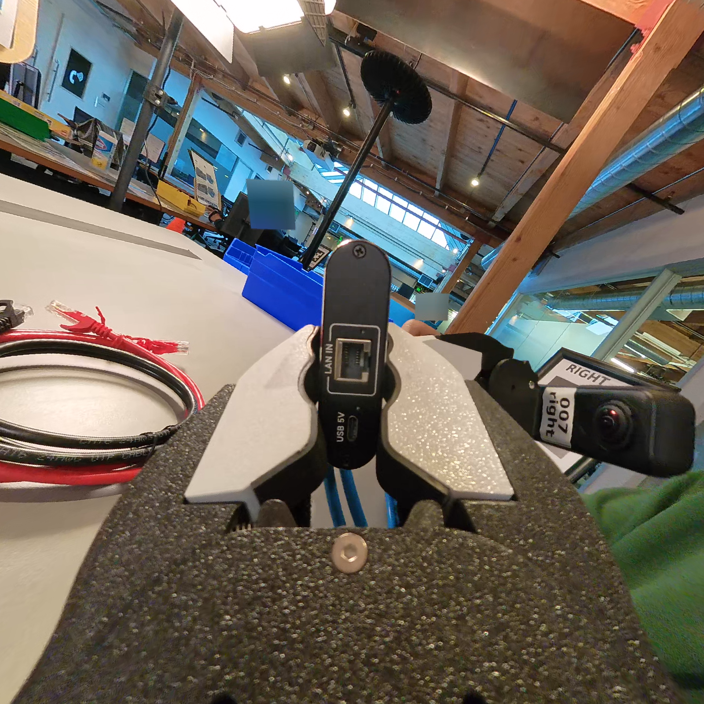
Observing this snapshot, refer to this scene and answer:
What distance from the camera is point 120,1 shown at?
4.942 m

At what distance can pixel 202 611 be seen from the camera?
4.3 cm

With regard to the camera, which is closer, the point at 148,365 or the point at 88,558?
the point at 88,558

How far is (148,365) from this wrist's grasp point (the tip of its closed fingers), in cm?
17.4

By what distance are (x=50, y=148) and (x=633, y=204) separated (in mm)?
5309

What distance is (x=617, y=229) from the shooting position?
3.695m

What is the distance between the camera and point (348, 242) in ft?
0.310

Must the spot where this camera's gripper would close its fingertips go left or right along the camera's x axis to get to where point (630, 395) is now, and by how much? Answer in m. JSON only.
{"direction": "right", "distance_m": 0.148}

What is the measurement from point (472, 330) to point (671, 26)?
165.1cm

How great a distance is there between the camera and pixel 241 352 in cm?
36.3

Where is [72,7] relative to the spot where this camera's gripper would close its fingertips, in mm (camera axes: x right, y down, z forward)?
(-4602, -5669, 4725)

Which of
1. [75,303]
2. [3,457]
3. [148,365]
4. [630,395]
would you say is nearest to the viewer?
[3,457]

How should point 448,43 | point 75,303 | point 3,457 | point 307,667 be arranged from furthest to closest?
point 448,43 → point 75,303 → point 3,457 → point 307,667

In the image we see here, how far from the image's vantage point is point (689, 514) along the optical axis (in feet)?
0.874

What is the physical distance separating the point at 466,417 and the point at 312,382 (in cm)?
5.1

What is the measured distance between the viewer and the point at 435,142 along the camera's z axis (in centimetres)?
459.8

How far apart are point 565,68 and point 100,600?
103.77 inches

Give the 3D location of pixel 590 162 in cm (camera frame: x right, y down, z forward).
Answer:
(123.4, -98.0, 152.9)

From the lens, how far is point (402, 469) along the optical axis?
6.8 centimetres

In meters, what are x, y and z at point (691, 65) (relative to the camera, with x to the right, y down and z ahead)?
(2.305, -1.942, 2.004)

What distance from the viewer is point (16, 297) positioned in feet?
0.761

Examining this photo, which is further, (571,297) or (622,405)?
(571,297)

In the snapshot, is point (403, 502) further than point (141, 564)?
Yes

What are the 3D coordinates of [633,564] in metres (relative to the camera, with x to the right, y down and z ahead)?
(0.253, 0.192, 0.266)

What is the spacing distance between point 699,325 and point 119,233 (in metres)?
5.588

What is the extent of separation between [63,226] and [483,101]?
173.13 inches

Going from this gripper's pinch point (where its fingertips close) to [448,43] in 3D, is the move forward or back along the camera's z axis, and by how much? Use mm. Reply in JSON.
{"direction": "forward", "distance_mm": 1645}
